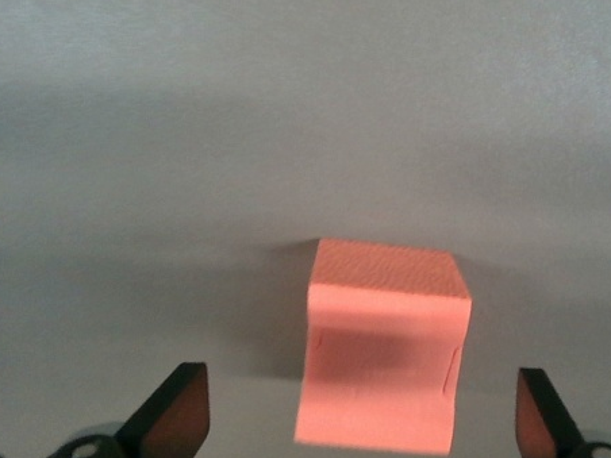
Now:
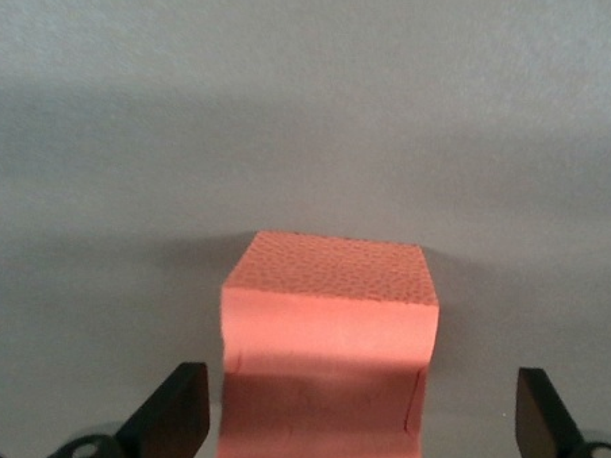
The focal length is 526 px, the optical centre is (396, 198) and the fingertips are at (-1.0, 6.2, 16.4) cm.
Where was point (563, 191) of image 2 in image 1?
[570, 194]
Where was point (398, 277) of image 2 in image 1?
[437, 277]
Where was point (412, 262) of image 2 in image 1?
[446, 265]
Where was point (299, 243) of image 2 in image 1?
[355, 249]
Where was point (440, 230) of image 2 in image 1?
[465, 235]
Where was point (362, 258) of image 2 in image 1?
[407, 262]
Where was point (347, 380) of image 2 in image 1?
[399, 356]
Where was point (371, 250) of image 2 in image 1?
[412, 255]
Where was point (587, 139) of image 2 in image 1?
[591, 143]
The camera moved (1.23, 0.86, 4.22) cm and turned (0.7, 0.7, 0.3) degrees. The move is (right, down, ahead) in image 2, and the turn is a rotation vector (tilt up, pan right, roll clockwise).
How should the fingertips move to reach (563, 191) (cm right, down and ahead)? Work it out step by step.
Match in image 1: (570, 194)
Lens distortion: small
Without the rotation = (570, 194) rotated by (-0.7, -0.7, -0.3) degrees = (563, 200)
Shift in y = 200 - 191 = 9 px, too small to triangulate
Depth by eye ~ 19.3 cm
Right of the camera = (x - centre x) * depth / focal length = (563 - 396) * 19.3 / 526 = 6.1 cm
Down from the camera = (y - centre y) * depth / focal length = (191 - 198) * 19.3 / 526 = -0.3 cm
From the fingertips = (right, down, depth) - fingertips = (6.1, -0.3, 19.3) - (-1.0, 6.2, 16.4) = (7.1, -6.5, 2.9) cm
If I closed now, would that point be between the fingertips? no
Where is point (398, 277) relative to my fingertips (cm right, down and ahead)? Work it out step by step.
Match in image 1: (437, 277)
Lens distortion: small
Without the rotation = (437, 277) rotated by (-0.7, -0.7, -0.3) degrees = (431, 283)
Shift in x = 431 - 398 = 33 px
Pixels from centre = 431 - 396 = 35 px
Depth = (focal length * move right - pixels from centre * move ahead) / shift = (526 * 1.23 - 35 * 4.22) / 33 = (646.98 - 147.7) / 33 = 499.28 / 33 = 15.1 cm
Right of the camera = (x - centre x) * depth / focal length = (398 - 396) * 15.1 / 526 = 0.1 cm
Down from the camera = (y - centre y) * depth / focal length = (277 - 198) * 15.1 / 526 = 2.3 cm
From the fingertips = (right, down, depth) - fingertips = (0.1, 2.3, 15.1) - (-1.0, 6.2, 16.4) = (1.1, -3.9, -1.3) cm
If I closed now, would that point be between the fingertips? no
